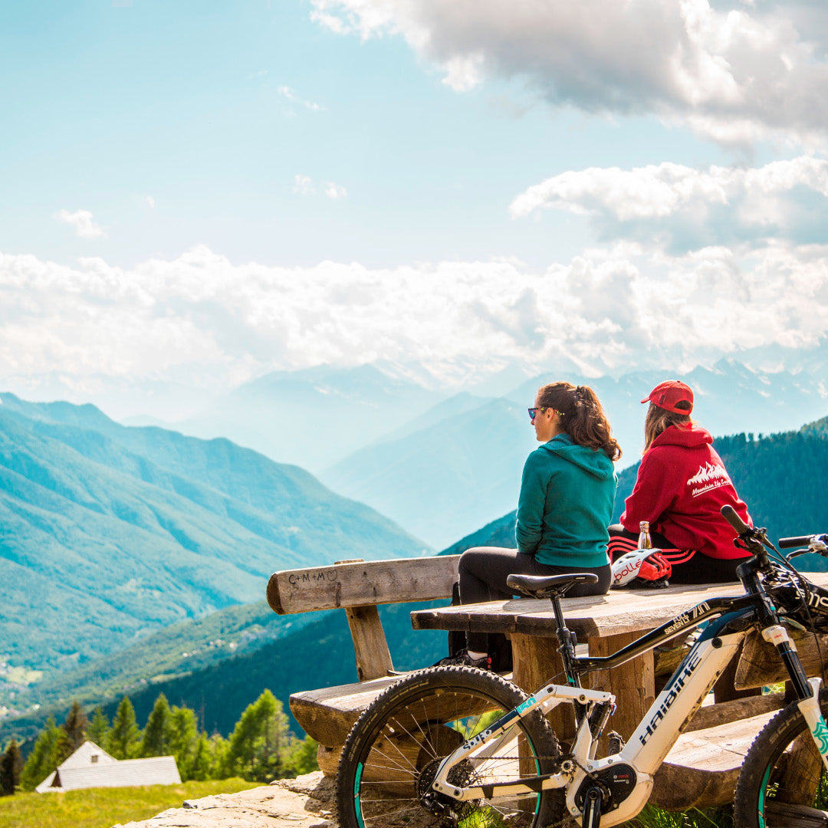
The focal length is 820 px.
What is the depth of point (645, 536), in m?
5.445
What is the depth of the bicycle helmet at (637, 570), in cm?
522.7
